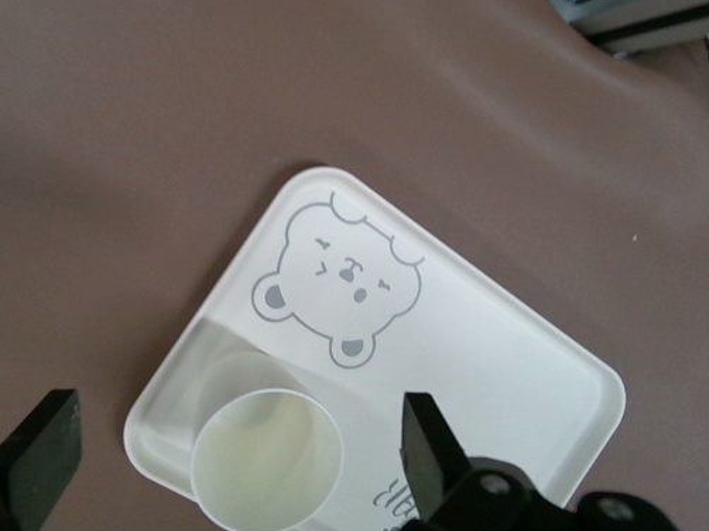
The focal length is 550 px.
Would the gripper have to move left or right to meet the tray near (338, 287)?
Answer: Right, judging by the image.
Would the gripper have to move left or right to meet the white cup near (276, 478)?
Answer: Right, judging by the image.
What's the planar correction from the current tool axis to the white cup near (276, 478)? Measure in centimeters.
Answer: Go 1.0 centimeters to the right and 9.9 centimeters down.
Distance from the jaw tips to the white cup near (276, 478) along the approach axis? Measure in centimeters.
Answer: About 13.6 centimeters, forward only.
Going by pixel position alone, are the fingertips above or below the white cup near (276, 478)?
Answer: The fingertips appear above the white cup near (276, 478) in the picture.
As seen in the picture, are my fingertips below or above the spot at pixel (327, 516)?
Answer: The fingertips appear above the spot at pixel (327, 516) in the picture.
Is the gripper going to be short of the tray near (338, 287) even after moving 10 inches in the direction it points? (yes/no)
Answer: No.
